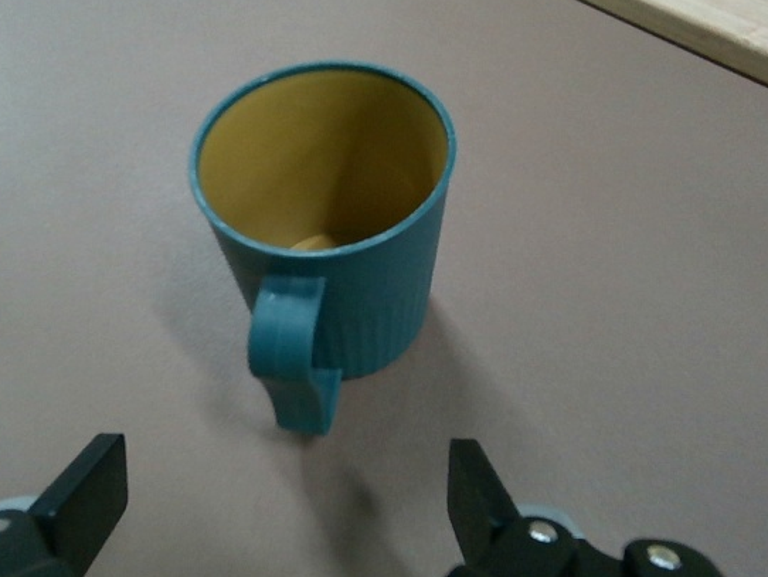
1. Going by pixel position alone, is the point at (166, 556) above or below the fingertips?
Below.
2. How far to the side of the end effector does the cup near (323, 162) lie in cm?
Right: 1.0 centimetres.
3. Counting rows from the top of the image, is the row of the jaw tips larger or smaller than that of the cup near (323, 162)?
Larger.
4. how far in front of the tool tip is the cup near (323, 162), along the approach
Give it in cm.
~7.1 centimetres.
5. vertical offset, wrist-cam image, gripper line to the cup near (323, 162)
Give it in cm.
Up: 9.6 centimetres.
